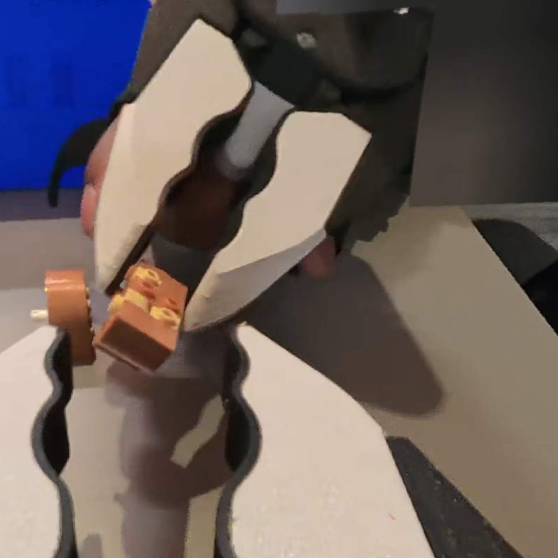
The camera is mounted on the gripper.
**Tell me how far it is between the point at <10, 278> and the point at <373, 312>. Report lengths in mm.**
About 179 millimeters

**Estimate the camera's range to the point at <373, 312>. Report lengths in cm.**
About 29.2 centimeters

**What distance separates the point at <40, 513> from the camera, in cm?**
About 6.7 centimeters

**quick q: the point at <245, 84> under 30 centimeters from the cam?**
Yes

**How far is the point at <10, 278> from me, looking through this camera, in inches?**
About 10.2 inches

